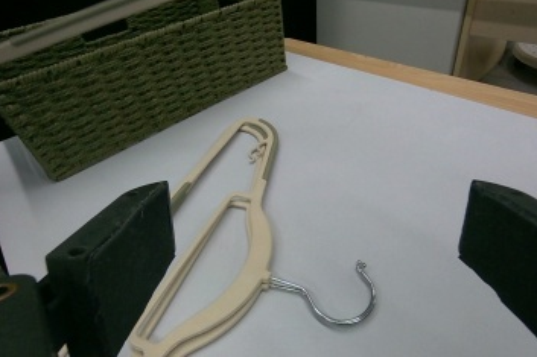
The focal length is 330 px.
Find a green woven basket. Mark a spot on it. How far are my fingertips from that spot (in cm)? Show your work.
Where the fingertips would meet: at (313, 193), depth ≈ 11.2 cm
Green woven basket: at (84, 97), depth ≈ 36.7 cm
Ahead = object depth - fingertip depth = 36.7 - 11.2 = 25.5 cm
Right of the fingertips ≈ -23.5 cm
Down from the fingertips ≈ -9.2 cm
Straight-line distance = sqrt(ahead^2 + right^2 + down^2) = sqrt(25.5^2 + (-23.5)^2 + (-9.2)^2) = 35.9 cm
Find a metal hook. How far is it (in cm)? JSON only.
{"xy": [277, 284], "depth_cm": 24.9}
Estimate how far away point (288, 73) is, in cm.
54.3
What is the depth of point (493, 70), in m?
1.726
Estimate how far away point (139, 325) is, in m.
0.232
